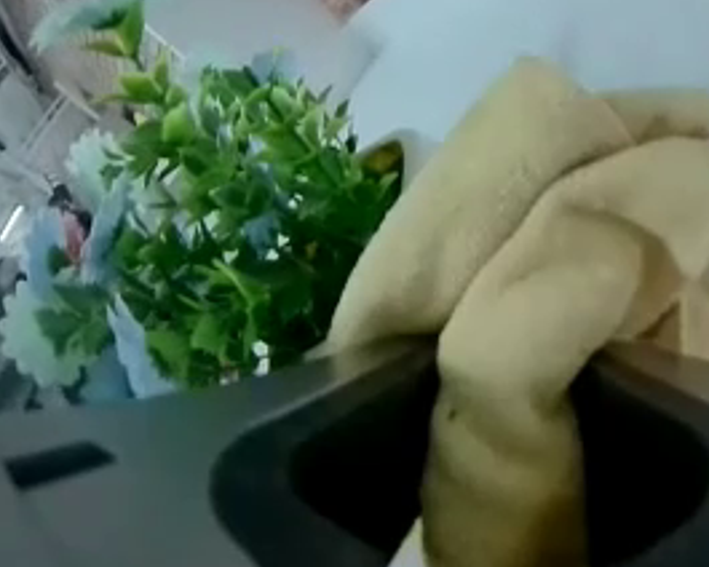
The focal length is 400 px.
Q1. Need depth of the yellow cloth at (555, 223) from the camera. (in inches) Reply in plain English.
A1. From where the picture was taken, the yellow cloth at (555, 223) is about 3.5 in away.

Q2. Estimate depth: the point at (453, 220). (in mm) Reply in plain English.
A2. The camera sees the point at (453, 220) at a depth of 100 mm.

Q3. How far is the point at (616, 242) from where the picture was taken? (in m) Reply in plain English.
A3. The point at (616, 242) has a depth from the camera of 0.086 m.

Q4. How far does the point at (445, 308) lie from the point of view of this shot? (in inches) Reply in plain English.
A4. The camera sees the point at (445, 308) at a depth of 4.2 in.

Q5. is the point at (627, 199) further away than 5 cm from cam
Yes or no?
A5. Yes.

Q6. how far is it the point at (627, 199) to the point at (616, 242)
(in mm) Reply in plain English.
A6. The 3D distance between the point at (627, 199) and the point at (616, 242) comes to 11 mm.

